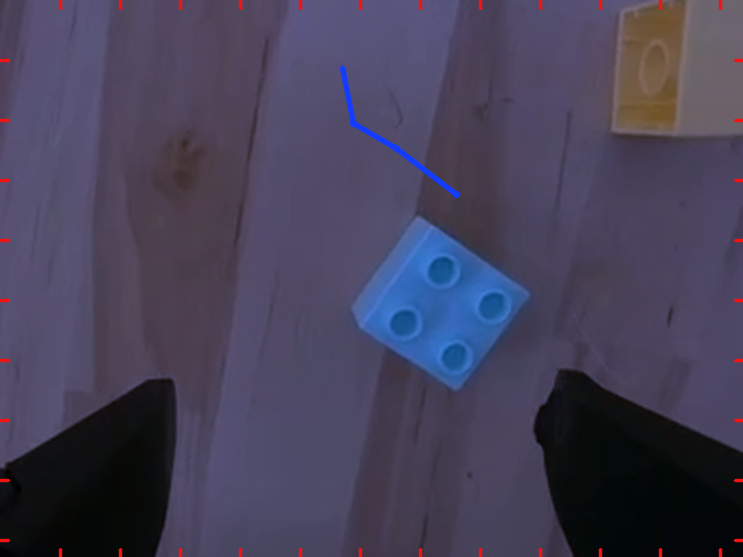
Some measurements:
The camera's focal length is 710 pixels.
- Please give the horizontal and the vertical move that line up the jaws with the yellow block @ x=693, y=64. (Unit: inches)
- right by 3.1 in / up by 1.9 in
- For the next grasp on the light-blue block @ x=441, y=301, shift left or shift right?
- right
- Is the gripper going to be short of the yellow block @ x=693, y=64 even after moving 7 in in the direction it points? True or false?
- false
